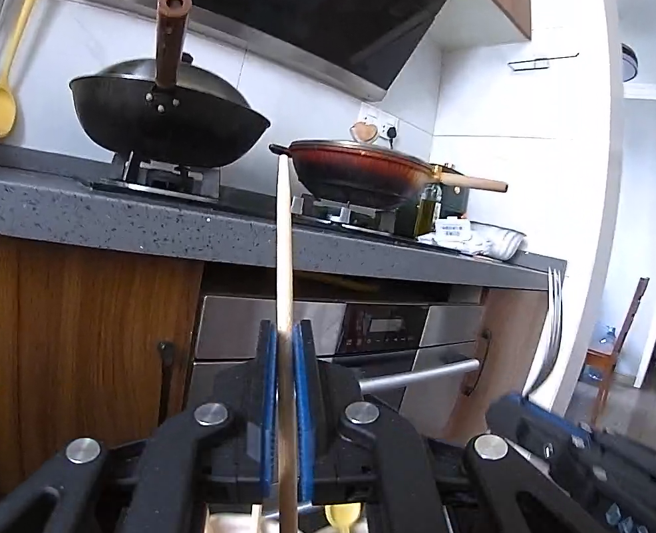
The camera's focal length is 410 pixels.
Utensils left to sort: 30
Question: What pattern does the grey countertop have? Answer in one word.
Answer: Speckled

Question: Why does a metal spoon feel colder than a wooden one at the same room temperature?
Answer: Metal conducts heat away from your hand faster than wood does.

Question: The counter @ <21, 199> to the black wok @ <167, 119>, how far? (in cm)
Answer: approx. 29.8cm

Question: Could you estimate how much farther point <70, 158> is from the camera than point <230, 428>? (in cm)
Answer: approx. 63.6cm

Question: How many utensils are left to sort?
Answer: There are 30 utensils left to sort.

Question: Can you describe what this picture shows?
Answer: A robot gripper holds a thin wooden stick upright in front of a kitchen counter with two covered pans on the stove, while another gripper on the right holds a fork.

Question: Nearer to camera: the black wok @ <167, 119>, or the counter @ <21, 199>?
Answer: the counter

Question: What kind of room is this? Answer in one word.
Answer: Kitchen

